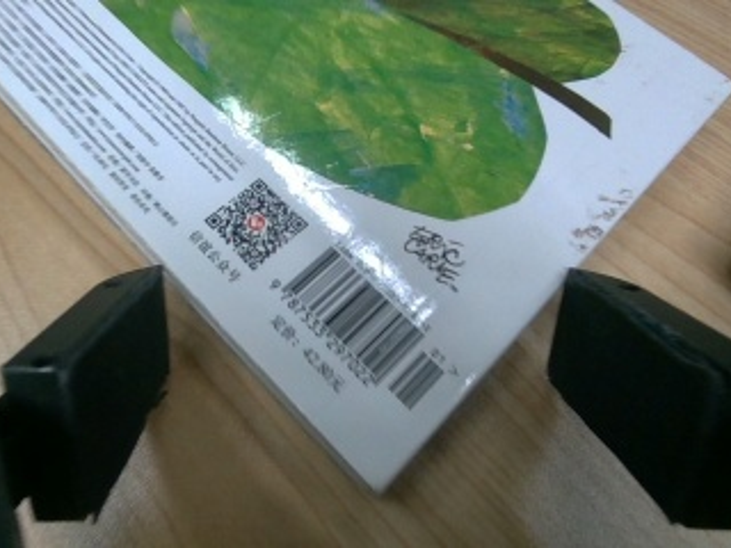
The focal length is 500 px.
Question: For the book to end up at the QR code, does it shift right or left?
A: left B: right
Answer: A

Question: What vertical direction in the picture is the QR code from the barcode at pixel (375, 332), up or down?
A: down B: up
Answer: B

Question: Which direction in the image, down or up, should the barcode be moved toward the book?
A: down B: up
Answer: B

Question: Consider the QR code. Is the barcode to its right or its left in the image?
A: left B: right
Answer: B

Question: Is the QR code too wide to fit between gripper fingers opened all the way to 2.4 centimeters?
A: No B: Yes
Answer: A

